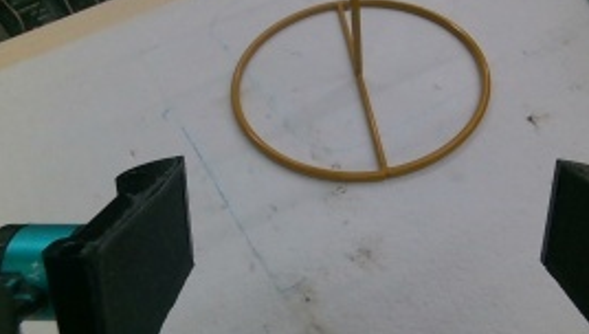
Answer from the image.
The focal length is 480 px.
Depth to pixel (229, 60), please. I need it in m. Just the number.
0.331
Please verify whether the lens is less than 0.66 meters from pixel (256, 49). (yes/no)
yes
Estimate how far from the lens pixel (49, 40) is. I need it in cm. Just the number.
39.1
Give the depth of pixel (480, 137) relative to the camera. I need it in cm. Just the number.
26.3
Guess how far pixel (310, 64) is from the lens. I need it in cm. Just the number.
31.7
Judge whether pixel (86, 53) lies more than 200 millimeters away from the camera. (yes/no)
yes
